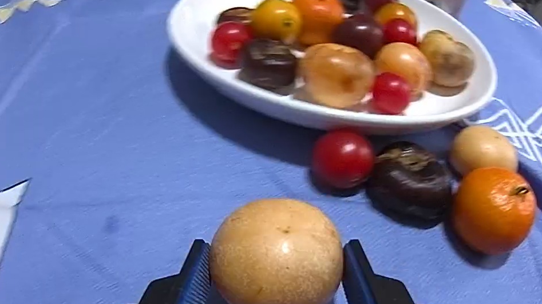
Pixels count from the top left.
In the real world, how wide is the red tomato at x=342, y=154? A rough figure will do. ~30 mm.
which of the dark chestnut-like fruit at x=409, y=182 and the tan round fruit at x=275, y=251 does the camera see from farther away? The dark chestnut-like fruit.
